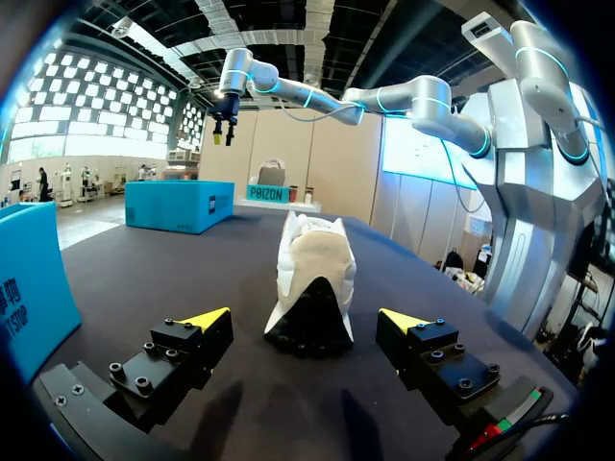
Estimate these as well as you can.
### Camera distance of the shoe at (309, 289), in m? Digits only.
0.16

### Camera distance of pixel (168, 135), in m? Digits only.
5.13

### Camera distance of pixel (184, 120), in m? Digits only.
5.52

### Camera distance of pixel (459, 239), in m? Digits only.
2.37

